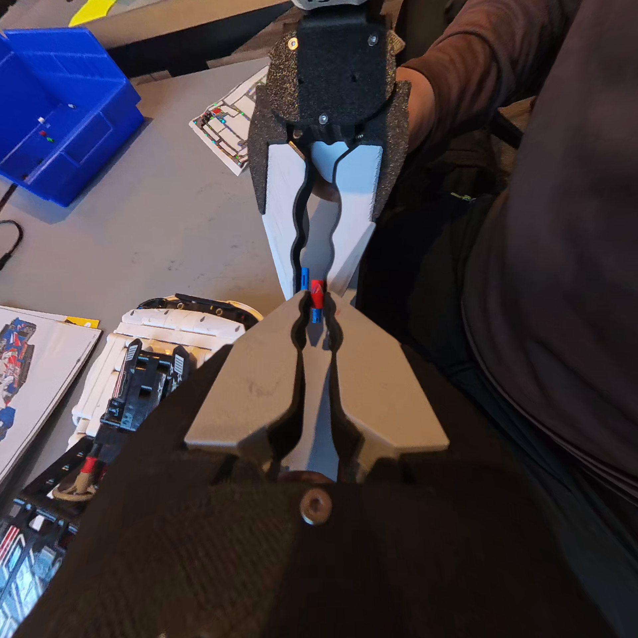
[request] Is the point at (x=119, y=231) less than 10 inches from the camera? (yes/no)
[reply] No
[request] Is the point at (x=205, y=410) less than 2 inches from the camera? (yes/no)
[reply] No
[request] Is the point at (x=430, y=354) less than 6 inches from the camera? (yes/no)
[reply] No
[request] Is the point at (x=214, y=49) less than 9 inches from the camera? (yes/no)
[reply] No
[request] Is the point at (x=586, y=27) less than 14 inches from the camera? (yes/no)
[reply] Yes
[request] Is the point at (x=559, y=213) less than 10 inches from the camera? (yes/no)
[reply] Yes
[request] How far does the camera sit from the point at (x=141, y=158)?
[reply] The estimated depth of the point at (x=141, y=158) from the camera is 15.3 inches.
